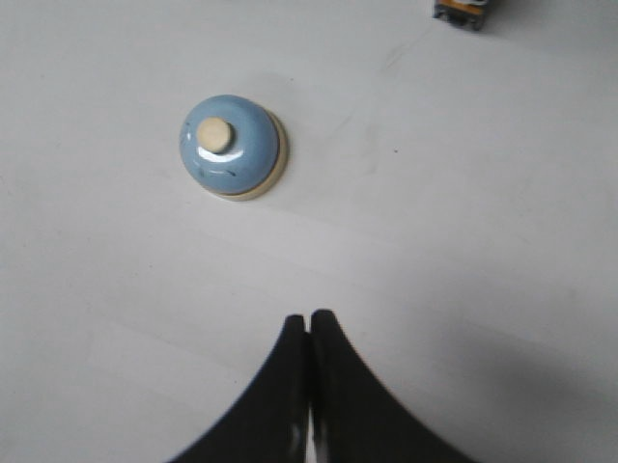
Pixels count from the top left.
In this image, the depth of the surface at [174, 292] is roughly 31cm.
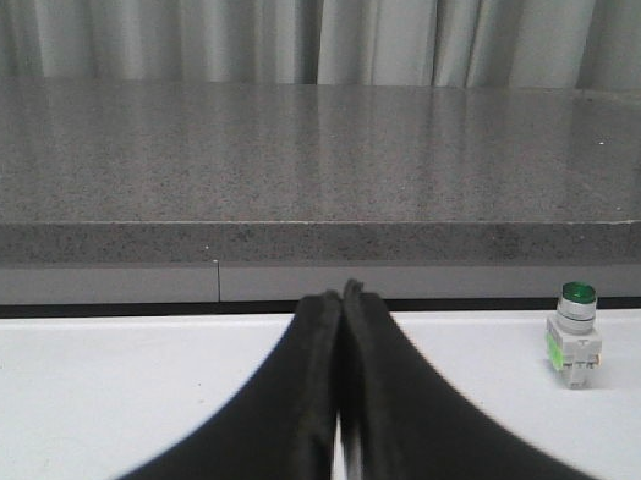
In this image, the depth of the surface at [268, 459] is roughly 7cm.
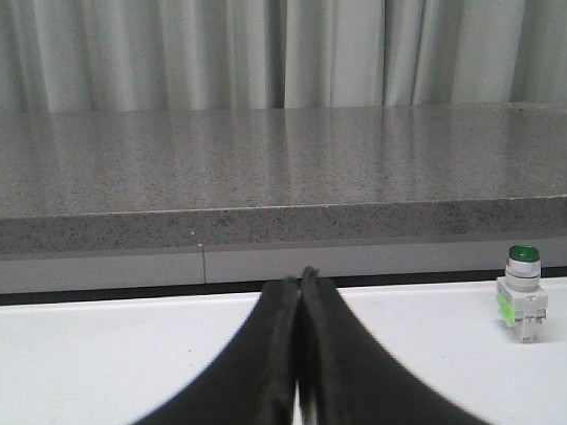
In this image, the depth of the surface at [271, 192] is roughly 56cm.
